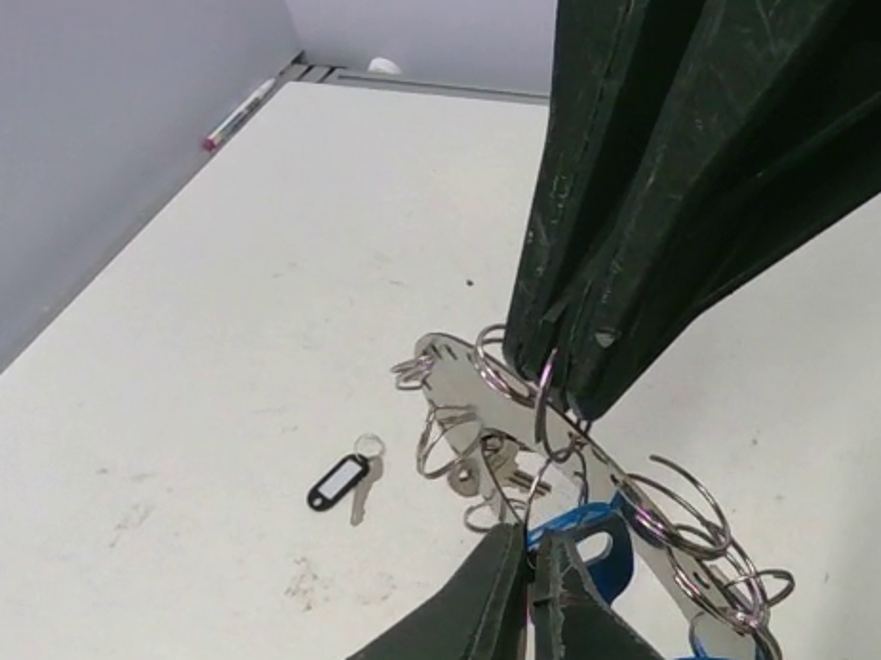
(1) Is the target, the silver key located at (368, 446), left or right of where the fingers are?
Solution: left
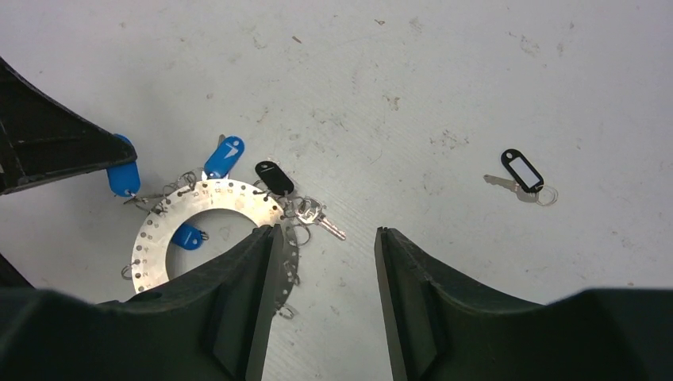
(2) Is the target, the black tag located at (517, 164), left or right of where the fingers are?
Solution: right
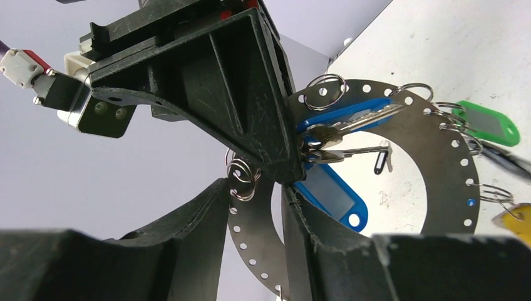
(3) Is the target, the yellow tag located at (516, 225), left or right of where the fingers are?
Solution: right
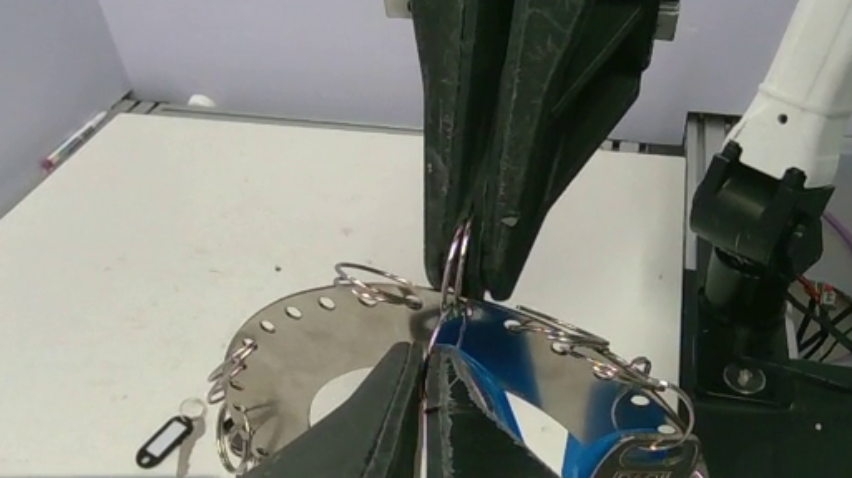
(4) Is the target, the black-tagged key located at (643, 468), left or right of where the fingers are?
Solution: right
